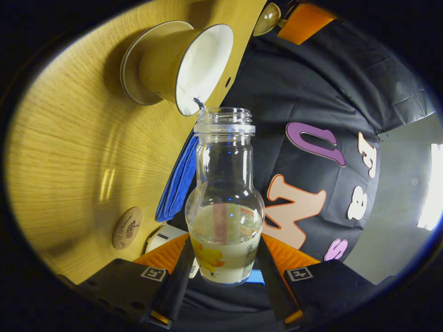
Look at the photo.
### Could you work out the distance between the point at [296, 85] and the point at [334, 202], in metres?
It's about 0.621 m.

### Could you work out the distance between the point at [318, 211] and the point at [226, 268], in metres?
It's about 0.573 m.

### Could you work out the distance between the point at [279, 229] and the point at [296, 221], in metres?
It's about 0.076 m.

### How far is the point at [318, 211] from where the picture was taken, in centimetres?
Roughly 47.9 cm from the viewpoint.

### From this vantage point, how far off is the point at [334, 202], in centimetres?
Close to 50.2 cm.

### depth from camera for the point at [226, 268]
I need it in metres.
I'd say 0.077 m.

